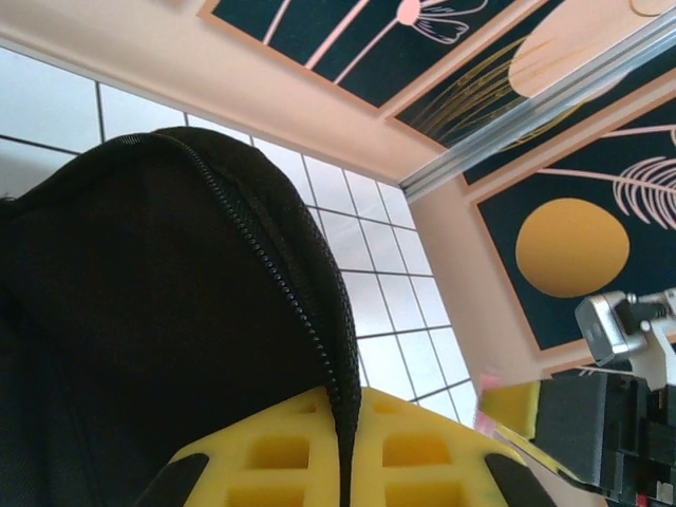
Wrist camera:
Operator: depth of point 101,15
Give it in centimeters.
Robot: 40.3 cm
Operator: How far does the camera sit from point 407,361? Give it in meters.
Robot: 0.631 m
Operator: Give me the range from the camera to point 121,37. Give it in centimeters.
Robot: 42.9 cm
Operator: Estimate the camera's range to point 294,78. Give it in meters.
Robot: 0.553 m
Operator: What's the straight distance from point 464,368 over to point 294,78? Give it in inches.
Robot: 22.0 in
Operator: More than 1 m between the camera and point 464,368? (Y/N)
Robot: N
